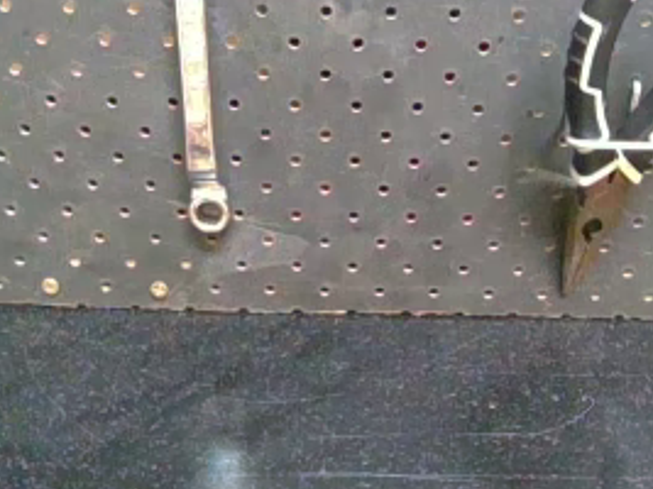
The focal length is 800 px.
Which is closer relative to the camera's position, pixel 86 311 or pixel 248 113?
pixel 248 113

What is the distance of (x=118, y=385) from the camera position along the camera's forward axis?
0.342m

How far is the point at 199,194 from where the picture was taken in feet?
1.162

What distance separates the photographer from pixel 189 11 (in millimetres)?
317

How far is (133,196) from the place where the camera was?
360 mm

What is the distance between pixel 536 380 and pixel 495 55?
0.141 meters

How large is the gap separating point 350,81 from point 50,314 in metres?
0.184

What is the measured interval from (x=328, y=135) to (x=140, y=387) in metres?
0.134

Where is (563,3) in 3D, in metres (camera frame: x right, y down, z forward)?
(0.095, -0.097, 0.314)

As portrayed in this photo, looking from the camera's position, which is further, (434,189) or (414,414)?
(434,189)

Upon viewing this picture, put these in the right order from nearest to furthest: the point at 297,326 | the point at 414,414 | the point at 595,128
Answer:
the point at 595,128 < the point at 414,414 < the point at 297,326

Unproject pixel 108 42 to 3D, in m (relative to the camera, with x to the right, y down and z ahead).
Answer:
(-0.089, -0.083, 0.328)

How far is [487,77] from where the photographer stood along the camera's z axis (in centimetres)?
32.9

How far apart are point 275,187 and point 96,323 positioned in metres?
0.109

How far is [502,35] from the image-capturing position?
32.0 centimetres

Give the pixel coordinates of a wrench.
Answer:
(184,18)

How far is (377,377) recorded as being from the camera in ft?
1.136

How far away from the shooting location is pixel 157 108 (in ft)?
1.115
